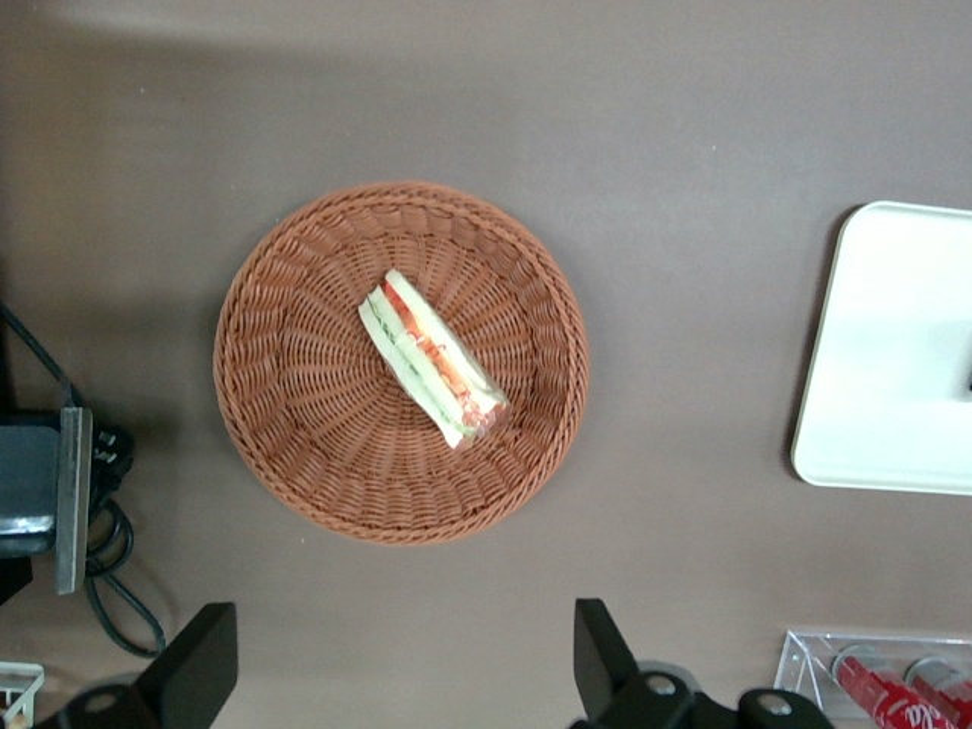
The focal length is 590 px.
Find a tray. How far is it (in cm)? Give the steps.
Pixel: (895, 365)
Endpoints: (879, 490), (898, 202)
Size in pixels = √((898 − 879)² + (490 − 202)²) = 289 px
Physical size ≈ 27.5 cm
Depth = focal length × physical size / size in pixels = 590 × 27.5 / 289 = 56.1 cm
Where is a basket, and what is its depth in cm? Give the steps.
Pixel: (304, 381)
Endpoints: (214, 363), (586, 363)
Size in pixels = 586 − 214 = 372 px
Physical size ≈ 29.0 cm
Depth = focal length × physical size / size in pixels = 590 × 29.0 / 372 = 46.0 cm
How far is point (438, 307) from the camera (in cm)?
49.0
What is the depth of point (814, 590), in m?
0.60
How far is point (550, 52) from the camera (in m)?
0.47
